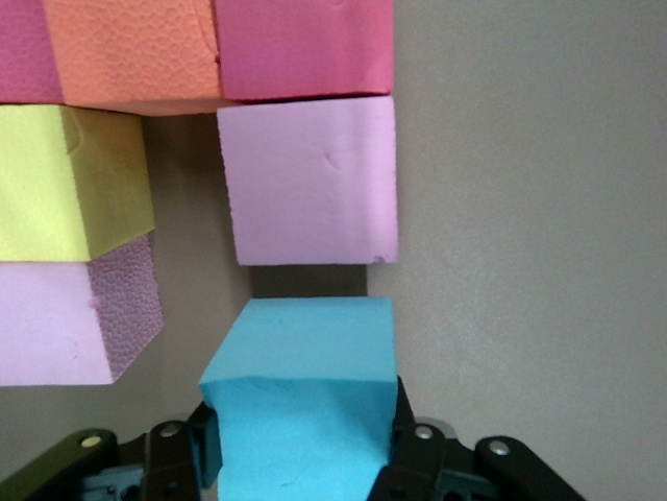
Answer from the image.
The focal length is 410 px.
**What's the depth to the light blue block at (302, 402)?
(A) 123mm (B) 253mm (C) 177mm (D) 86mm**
A

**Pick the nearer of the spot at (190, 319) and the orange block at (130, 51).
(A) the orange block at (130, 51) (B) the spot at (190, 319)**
A

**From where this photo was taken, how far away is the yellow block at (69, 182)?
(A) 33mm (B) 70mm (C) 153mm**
C

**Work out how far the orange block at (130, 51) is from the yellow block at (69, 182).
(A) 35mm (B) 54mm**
B

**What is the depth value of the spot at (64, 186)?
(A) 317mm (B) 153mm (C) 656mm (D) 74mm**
B

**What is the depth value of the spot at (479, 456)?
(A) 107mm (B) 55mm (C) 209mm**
A

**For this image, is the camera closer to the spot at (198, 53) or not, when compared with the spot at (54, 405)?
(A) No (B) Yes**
B

